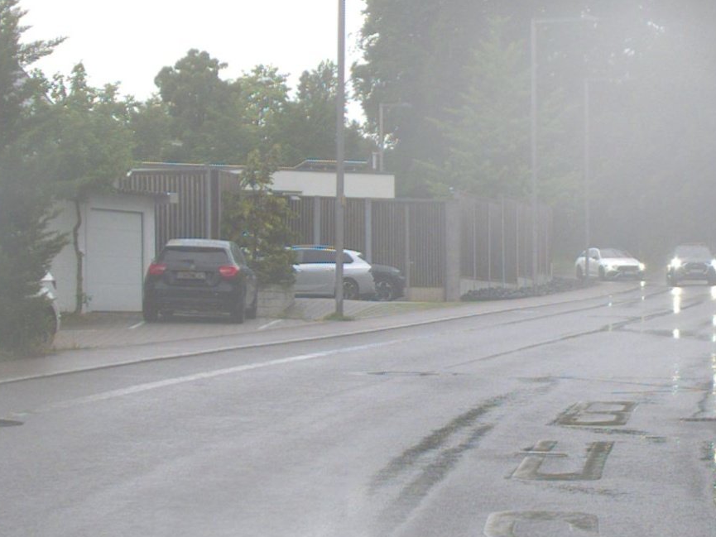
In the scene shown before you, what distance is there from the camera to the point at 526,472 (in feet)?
60.4

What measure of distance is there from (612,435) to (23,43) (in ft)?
47.5

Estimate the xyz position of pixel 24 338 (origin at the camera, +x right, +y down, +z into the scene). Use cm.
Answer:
(-401, 83, 3414)

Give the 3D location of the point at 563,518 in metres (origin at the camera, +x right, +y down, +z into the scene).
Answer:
(1.11, 1.33, 15.25)

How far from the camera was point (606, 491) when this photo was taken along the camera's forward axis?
1697 cm

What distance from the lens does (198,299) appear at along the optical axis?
49633 millimetres

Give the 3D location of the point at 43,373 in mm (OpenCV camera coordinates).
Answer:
(-3293, 1095, 29720)

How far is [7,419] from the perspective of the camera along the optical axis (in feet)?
75.8

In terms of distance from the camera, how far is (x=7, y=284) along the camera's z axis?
113 feet

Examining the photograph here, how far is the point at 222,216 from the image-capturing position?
62491mm

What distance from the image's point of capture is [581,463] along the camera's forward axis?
63.3ft

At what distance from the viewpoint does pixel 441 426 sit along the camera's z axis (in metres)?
23.1

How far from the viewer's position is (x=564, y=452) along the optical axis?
67.4ft
